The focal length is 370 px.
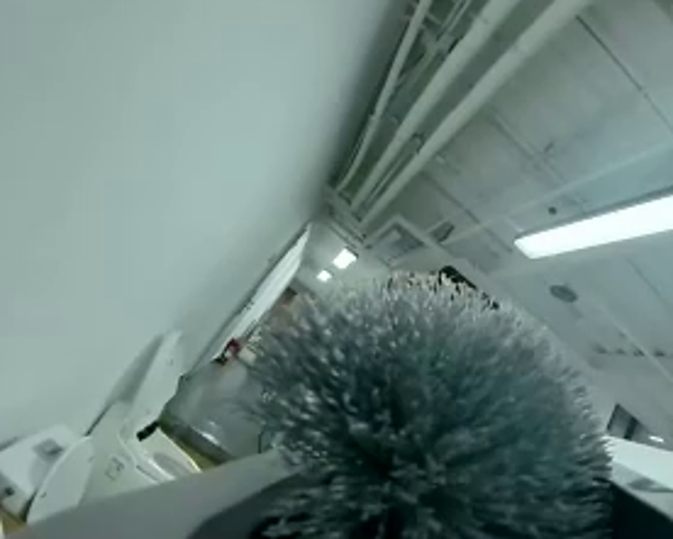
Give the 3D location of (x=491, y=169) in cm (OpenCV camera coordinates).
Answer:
(94.1, -63.8, 210.5)

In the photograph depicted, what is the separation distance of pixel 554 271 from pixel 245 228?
2.24 m

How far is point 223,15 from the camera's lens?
69.0cm

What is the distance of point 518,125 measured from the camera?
167.3 cm

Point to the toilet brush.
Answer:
(432, 454)

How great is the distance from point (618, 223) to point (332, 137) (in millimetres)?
1679

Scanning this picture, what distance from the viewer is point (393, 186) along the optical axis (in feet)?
7.98

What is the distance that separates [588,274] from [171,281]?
2.59 m

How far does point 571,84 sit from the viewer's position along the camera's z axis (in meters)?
1.25

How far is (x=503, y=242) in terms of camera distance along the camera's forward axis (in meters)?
2.64

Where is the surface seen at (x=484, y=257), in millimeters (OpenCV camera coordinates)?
(1275, -106, 3037)

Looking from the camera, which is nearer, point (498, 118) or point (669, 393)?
point (498, 118)

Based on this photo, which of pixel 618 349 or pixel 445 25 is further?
pixel 618 349

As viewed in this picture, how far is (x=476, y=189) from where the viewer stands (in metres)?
2.38

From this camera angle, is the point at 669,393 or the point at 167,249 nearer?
the point at 167,249

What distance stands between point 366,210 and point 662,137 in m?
2.31

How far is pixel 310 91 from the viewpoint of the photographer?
142.3 cm

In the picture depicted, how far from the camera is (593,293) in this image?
2387 mm
